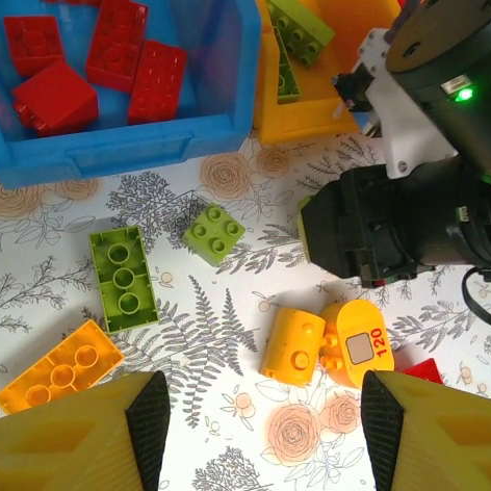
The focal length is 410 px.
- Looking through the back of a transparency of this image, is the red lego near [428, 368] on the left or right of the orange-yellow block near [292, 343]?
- left
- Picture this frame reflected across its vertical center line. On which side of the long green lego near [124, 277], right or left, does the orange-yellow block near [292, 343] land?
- left
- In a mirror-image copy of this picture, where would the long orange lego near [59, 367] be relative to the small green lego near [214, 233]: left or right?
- right
